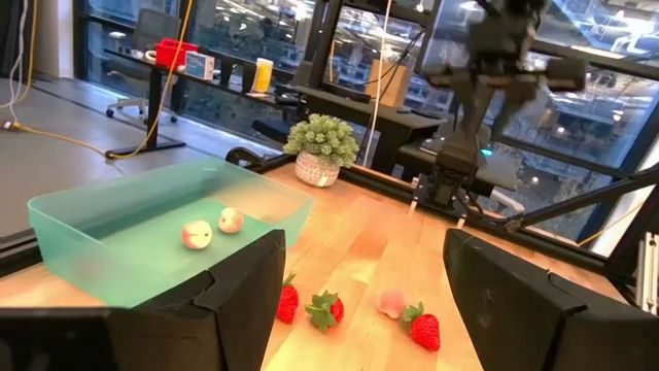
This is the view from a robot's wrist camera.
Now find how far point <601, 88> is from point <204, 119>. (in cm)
roughly 368.1 centimeters

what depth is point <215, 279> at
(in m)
That's 0.071 meters.

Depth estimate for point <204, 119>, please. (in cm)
366.2 centimeters from the camera.

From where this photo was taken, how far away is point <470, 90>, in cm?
Somewhere near 43.0 centimeters.

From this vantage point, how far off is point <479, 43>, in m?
Depth: 0.396 meters.

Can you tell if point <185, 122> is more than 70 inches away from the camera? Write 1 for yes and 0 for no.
1

